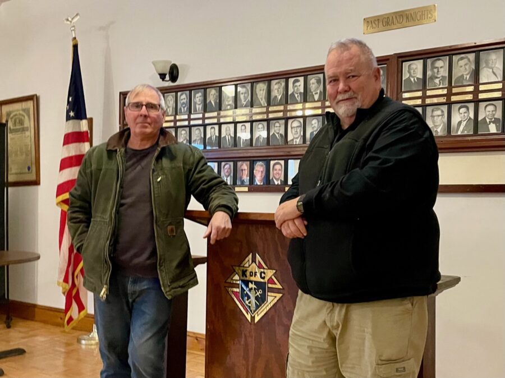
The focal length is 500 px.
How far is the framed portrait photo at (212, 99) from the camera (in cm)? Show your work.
Endpoints: (212, 87), (212, 112)
Physical size: about 17.0 cm
Size in pixels = 112 - 87 = 25 px
Depth = focal length * physical size / size in pixels = 500 * 17.0 / 25 = 340.0 cm
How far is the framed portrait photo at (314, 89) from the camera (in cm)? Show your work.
Endpoints: (315, 74), (315, 101)
Physical size: about 16.8 cm
Size in pixels = 101 - 74 = 27 px
Depth = focal length * physical size / size in pixels = 500 * 16.8 / 27 = 311.1 cm
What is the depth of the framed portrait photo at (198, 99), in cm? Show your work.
Endpoints: (197, 89), (197, 113)
Physical size: about 16.7 cm
Size in pixels = 113 - 89 = 24 px
Depth = focal length * physical size / size in pixels = 500 * 16.7 / 24 = 347.9 cm
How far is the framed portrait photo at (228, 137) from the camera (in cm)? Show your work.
Endpoints: (227, 123), (227, 148)
Physical size: about 16.7 cm
Size in pixels = 148 - 123 = 25 px
Depth = focal length * physical size / size in pixels = 500 * 16.7 / 25 = 334.0 cm
